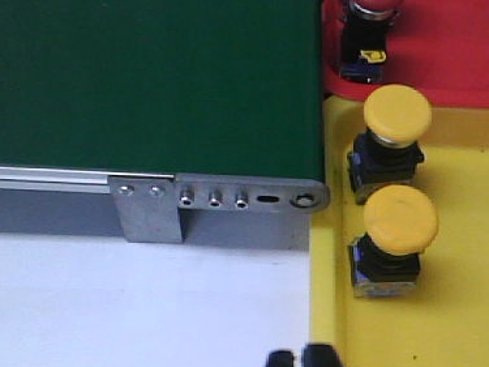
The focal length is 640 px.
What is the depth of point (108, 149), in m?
0.33
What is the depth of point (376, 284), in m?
0.35
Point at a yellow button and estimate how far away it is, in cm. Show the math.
Pixel: (400, 217)
Edge pixels: (364, 220), (437, 220)
Size in pixels = 437 - 364 = 73 px
Real size ≈ 3.6 cm
Depth = focal length × real size / size in pixels = 640 × 3.6 / 73 = 31.6 cm
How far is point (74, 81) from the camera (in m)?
0.35
